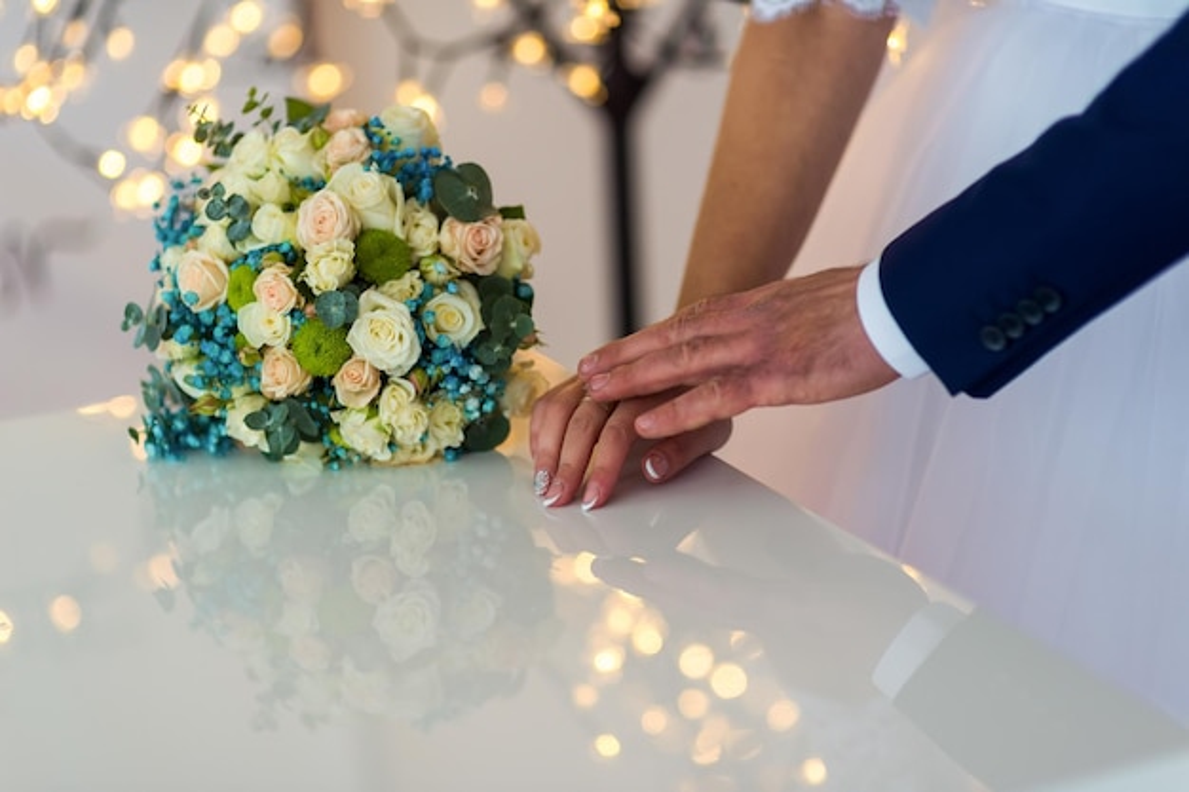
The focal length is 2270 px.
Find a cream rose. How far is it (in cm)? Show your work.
Position in the image: (384, 335)
Edge pixels: (363, 293), (405, 371)
Size in pixels = √((405 − 363)² + (371 − 293)²) = 89 px
True size ≈ 5.4 cm
Depth = focal length × true size ÷ size in pixels = 2270 × 5.4 ÷ 89 = 137.7 cm
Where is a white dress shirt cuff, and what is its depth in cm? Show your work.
Position in the image: (886, 325)
Edge pixels: (859, 274), (910, 378)
Size in pixels = √((910 − 859)² + (378 − 274)²) = 116 px
True size ≈ 6.7 cm
Depth = focal length × true size ÷ size in pixels = 2270 × 6.7 ÷ 116 = 131.1 cm
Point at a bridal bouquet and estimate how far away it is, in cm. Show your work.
Position in the image: (337, 293)
Edge pixels: (128, 308), (530, 293)
Size in pixels = √((530 − 128)² + (308 − 293)²) = 402 px
True size ≈ 25.5 cm
Depth = focal length × true size ÷ size in pixels = 2270 × 25.5 ÷ 402 = 144.0 cm
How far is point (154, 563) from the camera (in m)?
1.296
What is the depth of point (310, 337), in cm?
141.0
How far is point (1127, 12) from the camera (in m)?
1.644
